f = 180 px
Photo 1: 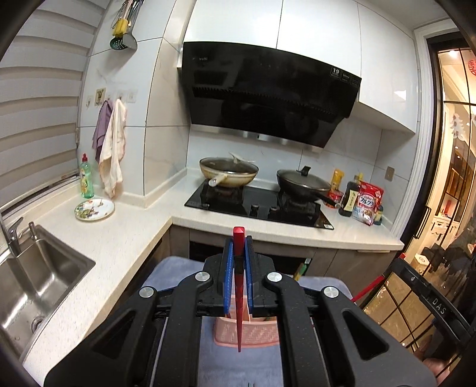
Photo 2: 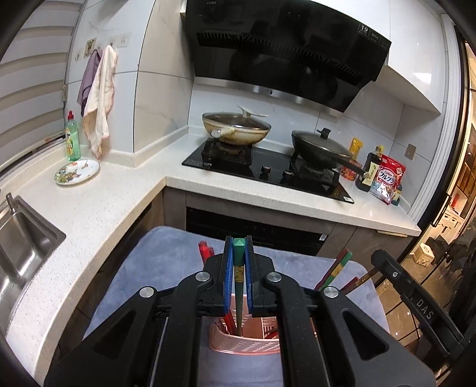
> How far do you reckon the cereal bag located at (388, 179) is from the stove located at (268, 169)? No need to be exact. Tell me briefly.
My estimate is 0.74 metres.
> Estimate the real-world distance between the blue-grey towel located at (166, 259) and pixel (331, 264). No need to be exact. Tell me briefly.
Roughly 0.45 metres.
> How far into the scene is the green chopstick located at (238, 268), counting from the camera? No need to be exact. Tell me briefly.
Roughly 0.11 metres.
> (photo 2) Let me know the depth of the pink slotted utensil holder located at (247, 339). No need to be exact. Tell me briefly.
That's 0.16 metres.
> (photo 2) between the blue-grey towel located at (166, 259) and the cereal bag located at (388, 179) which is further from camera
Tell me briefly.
The cereal bag is deeper.
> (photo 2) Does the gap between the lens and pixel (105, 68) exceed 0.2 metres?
Yep
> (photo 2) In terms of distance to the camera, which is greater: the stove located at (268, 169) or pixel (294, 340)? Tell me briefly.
It would be the stove located at (268, 169).
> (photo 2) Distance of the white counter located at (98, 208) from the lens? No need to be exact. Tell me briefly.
About 0.38 metres from the camera.
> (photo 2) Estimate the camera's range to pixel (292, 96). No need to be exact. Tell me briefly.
Approximately 0.87 metres.
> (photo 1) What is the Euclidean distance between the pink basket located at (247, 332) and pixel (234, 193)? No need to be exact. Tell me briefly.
Just about 0.78 metres.
